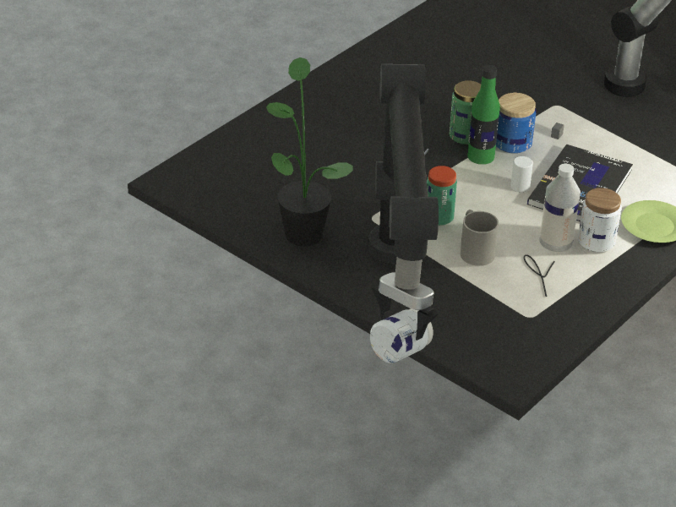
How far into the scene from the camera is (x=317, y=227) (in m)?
3.278

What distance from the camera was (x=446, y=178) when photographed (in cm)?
330.4

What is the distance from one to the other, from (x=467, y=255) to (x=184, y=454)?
1073 mm

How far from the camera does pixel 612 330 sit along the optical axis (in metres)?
3.153

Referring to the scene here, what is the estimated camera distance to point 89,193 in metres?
4.781

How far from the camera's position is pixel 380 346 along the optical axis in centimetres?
291.4

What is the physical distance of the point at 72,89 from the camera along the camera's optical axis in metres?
5.208

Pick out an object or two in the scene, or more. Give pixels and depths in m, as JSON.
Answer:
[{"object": "jar", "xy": [444, 190], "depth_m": 3.306}]

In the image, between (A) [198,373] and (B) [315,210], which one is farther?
(A) [198,373]

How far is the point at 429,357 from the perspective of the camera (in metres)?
3.058

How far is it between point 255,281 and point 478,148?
1.149 meters

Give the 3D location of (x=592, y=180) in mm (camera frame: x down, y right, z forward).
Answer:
(-159, 553, 3480)

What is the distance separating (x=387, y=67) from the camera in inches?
118.41

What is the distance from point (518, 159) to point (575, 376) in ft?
3.158

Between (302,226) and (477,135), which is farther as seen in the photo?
(477,135)

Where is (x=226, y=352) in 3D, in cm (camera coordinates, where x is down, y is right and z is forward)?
(26.4, -29.5, 425.7)

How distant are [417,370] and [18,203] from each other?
134.4 centimetres

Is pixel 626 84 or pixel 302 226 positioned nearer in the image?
pixel 302 226
